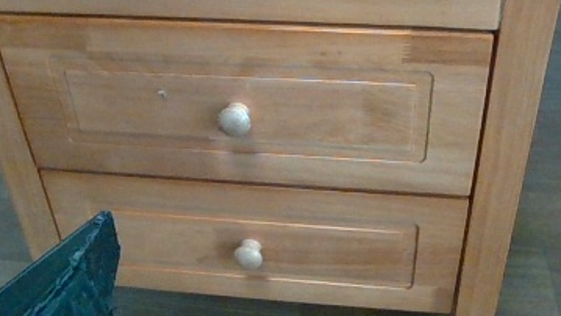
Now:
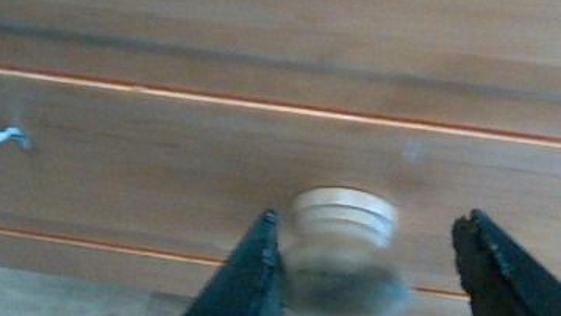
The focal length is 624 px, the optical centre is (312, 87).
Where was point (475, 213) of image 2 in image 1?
on the gripper
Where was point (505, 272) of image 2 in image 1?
on the gripper
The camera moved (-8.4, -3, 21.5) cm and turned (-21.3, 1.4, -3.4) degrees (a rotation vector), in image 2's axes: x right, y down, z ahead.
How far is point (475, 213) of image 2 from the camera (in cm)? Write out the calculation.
Match in image 1: it moves with the camera, so can't triangulate
Estimated depth ≈ 9.1 cm
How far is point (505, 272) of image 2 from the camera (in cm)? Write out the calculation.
Match in image 1: it moves with the camera, so can't triangulate
Estimated depth ≈ 8.0 cm
